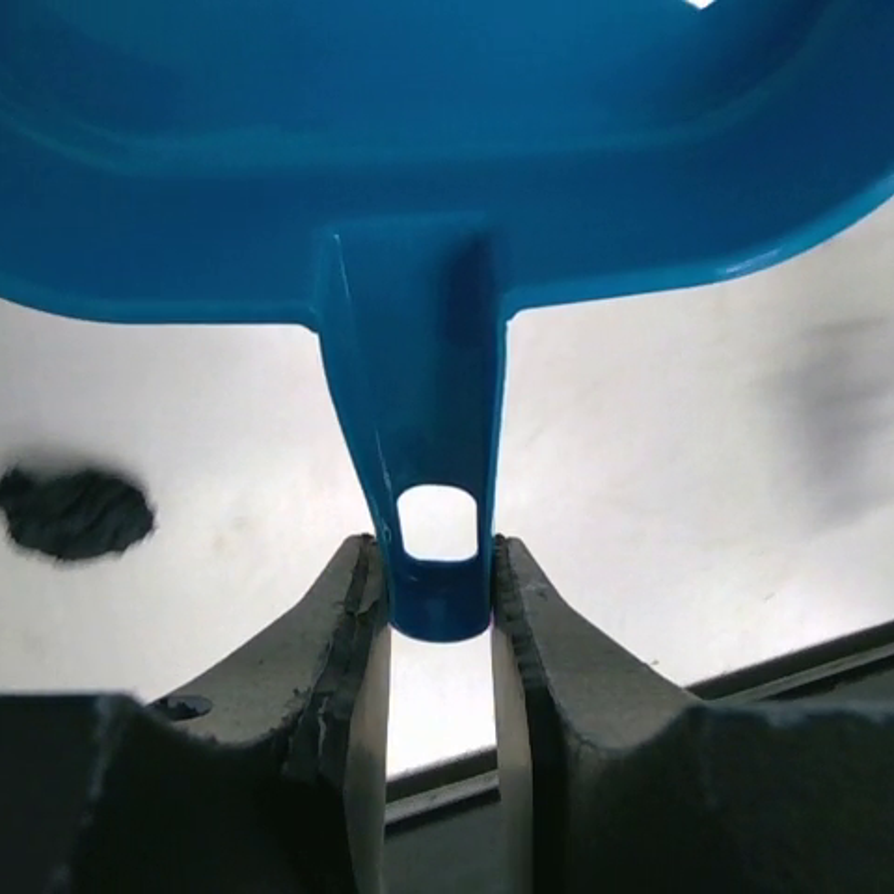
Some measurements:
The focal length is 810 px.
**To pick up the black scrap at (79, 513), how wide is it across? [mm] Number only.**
31

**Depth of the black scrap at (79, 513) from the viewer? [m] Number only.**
0.287

